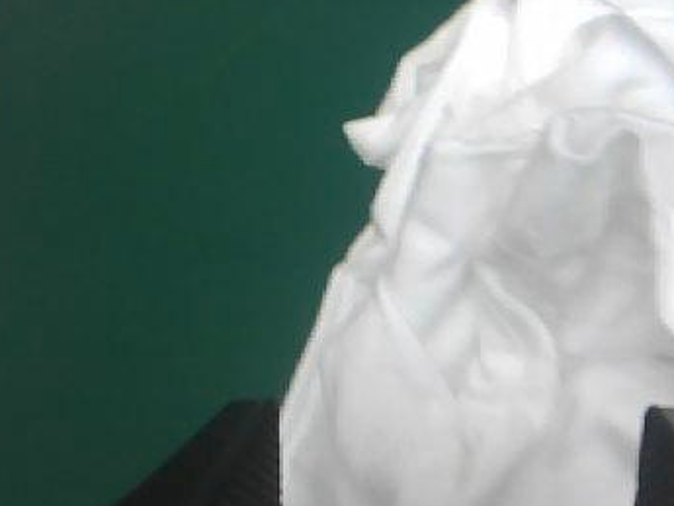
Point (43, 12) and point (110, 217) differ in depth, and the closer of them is point (110, 217).
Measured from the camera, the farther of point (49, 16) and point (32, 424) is point (49, 16).
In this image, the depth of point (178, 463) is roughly 4.1 inches.
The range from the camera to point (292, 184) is 13.0 inches.
